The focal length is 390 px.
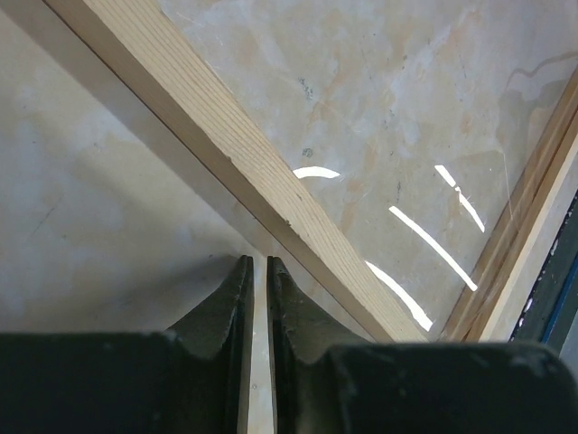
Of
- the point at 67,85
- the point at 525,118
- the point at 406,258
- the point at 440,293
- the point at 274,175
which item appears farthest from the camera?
the point at 525,118

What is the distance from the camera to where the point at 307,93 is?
0.528 ft

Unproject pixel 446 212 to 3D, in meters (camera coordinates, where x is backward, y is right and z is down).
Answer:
(-0.248, 0.097, -0.003)

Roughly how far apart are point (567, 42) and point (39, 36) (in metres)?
0.38

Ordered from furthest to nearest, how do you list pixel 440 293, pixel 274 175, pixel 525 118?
pixel 525 118 → pixel 440 293 → pixel 274 175

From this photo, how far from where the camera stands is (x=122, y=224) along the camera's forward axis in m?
0.12

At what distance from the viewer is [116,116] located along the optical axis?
0.373 ft

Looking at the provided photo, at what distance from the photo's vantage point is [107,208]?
0.383 ft

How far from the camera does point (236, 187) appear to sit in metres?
0.14

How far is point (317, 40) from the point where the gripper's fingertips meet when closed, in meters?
0.10

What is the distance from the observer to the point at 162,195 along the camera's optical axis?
12.7cm

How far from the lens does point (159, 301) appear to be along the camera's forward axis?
13.3cm

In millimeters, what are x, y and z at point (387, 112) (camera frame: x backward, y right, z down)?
(-196, 48, -51)

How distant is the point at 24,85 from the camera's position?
0.10 metres

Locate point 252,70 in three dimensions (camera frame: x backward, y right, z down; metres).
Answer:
(-0.142, -0.014, -0.054)

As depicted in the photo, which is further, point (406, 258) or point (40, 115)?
point (406, 258)

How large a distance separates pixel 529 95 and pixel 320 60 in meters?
0.21

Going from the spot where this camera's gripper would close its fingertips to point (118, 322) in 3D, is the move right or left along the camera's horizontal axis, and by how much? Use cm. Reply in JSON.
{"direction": "left", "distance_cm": 4.5}

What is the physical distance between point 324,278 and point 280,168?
0.06 metres

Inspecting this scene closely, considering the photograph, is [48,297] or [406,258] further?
[406,258]

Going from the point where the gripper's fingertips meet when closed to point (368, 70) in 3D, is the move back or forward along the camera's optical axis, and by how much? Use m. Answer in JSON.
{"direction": "forward", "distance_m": 0.033}

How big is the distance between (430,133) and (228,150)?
144 millimetres

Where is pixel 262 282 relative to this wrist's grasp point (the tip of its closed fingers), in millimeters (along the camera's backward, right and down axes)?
(-11, 0, 8)

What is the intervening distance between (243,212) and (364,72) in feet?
0.29

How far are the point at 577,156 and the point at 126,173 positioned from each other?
41.9cm

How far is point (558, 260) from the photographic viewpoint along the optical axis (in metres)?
0.40

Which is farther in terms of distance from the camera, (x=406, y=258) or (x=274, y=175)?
(x=406, y=258)
